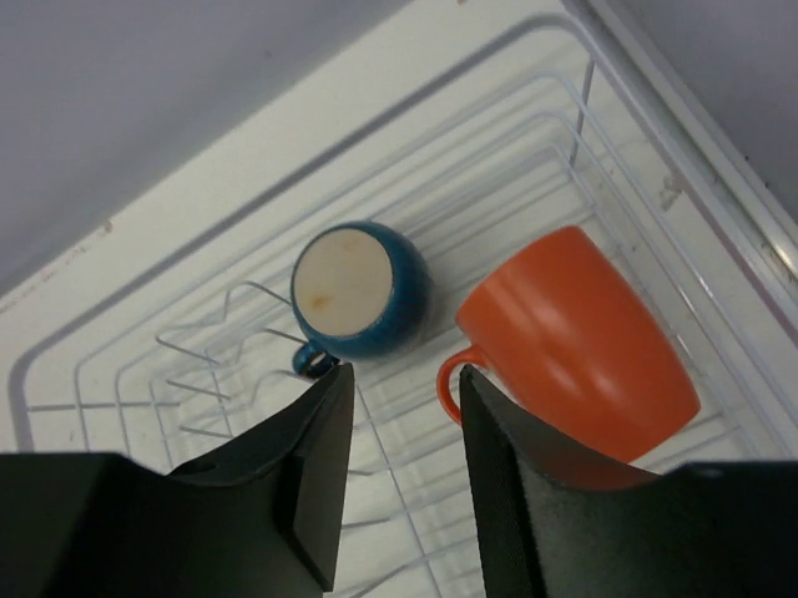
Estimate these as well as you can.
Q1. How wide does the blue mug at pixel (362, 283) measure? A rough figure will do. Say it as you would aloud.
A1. eight centimetres

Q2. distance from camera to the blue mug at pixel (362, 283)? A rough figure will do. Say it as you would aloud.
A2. twenty-seven centimetres

